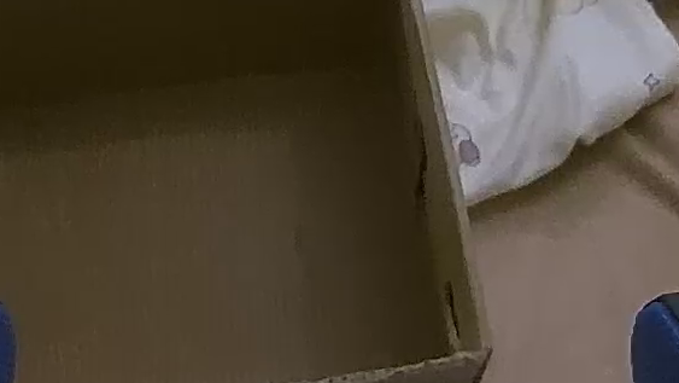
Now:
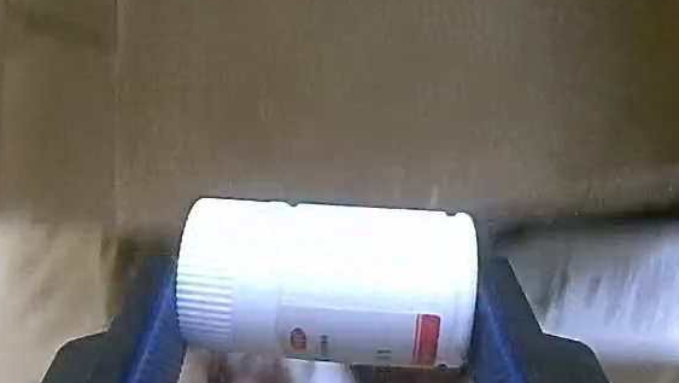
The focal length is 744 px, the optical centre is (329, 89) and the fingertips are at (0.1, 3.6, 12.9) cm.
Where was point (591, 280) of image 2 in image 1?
out of view
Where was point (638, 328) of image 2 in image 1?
out of view
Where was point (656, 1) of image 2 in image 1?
[411, 246]
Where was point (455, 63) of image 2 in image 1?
[213, 295]
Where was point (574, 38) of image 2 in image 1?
[329, 277]
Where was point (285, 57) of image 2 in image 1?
[52, 278]
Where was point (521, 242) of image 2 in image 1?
out of view
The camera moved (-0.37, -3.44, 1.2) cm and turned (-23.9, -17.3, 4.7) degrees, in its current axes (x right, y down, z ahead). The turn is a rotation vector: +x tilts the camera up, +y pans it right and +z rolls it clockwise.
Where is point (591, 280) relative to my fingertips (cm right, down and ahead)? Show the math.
Match in image 1: out of view, so can't triangulate
Depth ≈ 24.0 cm
Right of the camera ≈ 9.1 cm
Down from the camera ≈ 6.6 cm
Offset = (right, down, depth) - fingertips = (9.1, 6.6, 24.0) - (0.1, 3.6, 12.9) = (9.0, 3.0, 11.1) cm
Would closing now pinch that exact spot? no
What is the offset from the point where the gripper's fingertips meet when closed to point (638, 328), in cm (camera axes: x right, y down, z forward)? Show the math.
Match in image 1: out of view, so can't triangulate
Depth ≈ 22.7 cm
Right of the camera ≈ 10.5 cm
Down from the camera ≈ 8.1 cm
Offset = (right, down, depth) - fingertips = (10.5, 8.1, 22.7) - (0.1, 3.6, 12.9) = (10.4, 4.5, 9.8) cm
Would closing now pinch that exact spot? no
